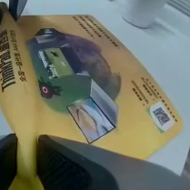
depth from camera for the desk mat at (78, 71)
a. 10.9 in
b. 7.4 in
b
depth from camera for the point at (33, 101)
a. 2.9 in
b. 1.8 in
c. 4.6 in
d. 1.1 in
c
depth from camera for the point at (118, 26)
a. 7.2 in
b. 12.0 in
b
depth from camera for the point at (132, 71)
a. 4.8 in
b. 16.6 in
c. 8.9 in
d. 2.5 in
c
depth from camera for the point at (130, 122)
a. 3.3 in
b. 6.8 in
b
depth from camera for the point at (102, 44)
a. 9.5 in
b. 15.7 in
a
